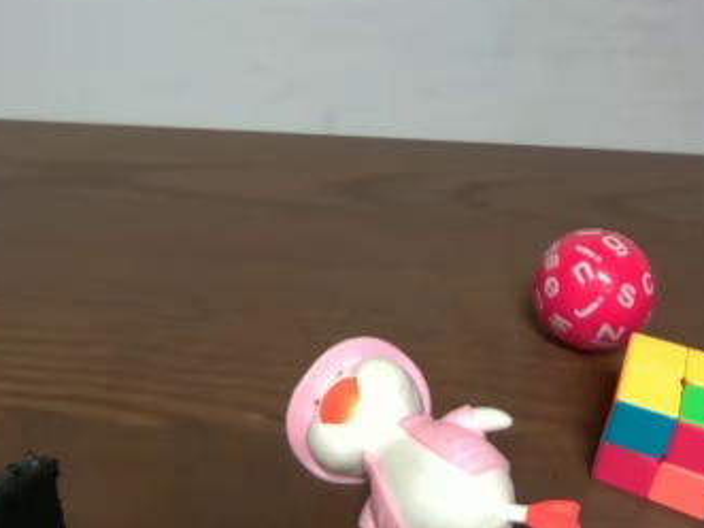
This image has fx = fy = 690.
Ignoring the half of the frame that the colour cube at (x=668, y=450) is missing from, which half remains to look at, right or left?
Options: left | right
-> right
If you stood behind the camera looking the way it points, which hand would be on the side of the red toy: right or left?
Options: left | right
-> right
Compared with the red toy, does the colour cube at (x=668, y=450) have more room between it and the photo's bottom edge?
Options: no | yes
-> no
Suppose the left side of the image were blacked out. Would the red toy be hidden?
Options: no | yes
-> no
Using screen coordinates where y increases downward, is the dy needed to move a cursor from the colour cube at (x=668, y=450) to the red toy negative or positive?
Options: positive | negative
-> negative
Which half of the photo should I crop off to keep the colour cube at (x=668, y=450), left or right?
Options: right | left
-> left
